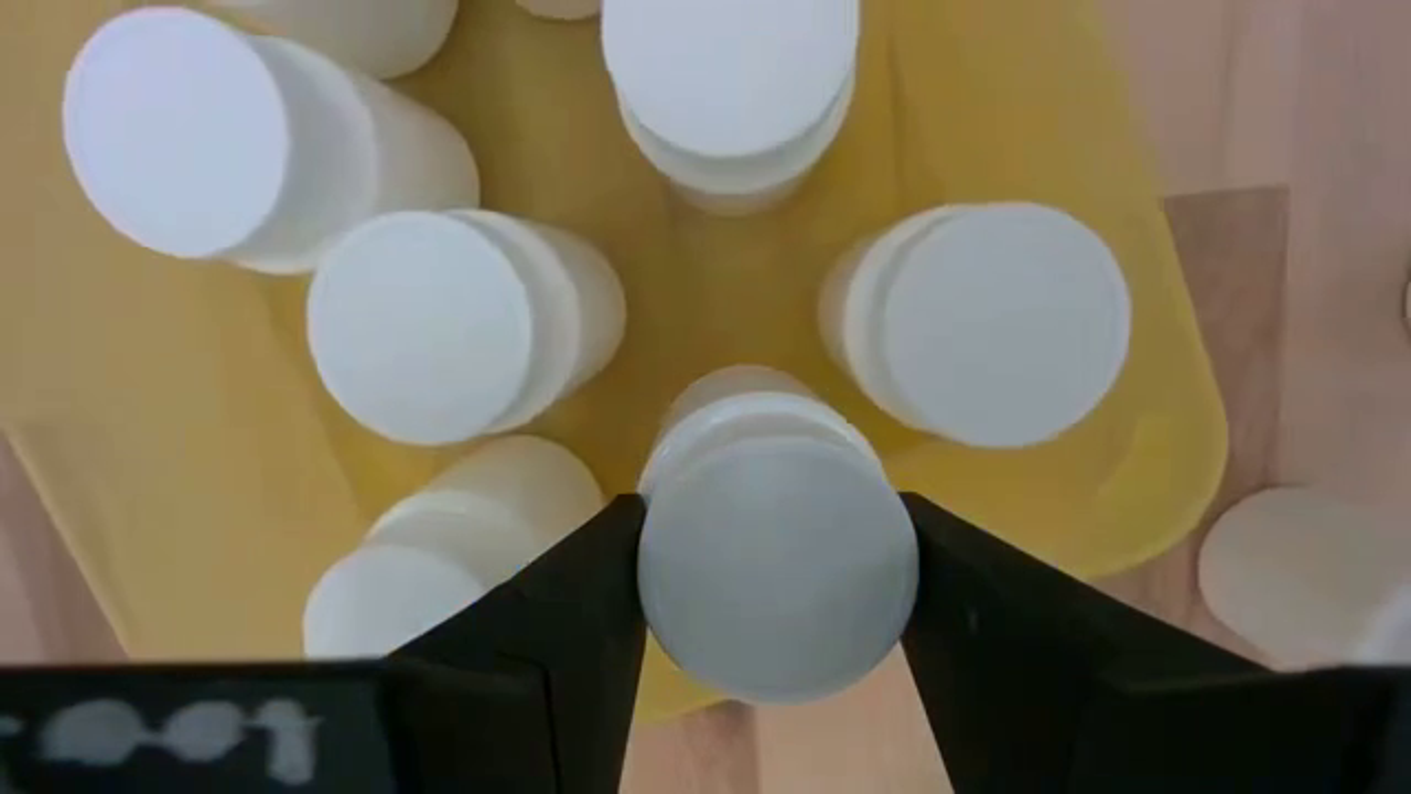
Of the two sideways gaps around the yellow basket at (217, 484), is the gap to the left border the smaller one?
Yes
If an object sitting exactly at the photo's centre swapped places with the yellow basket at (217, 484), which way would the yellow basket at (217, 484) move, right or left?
Right
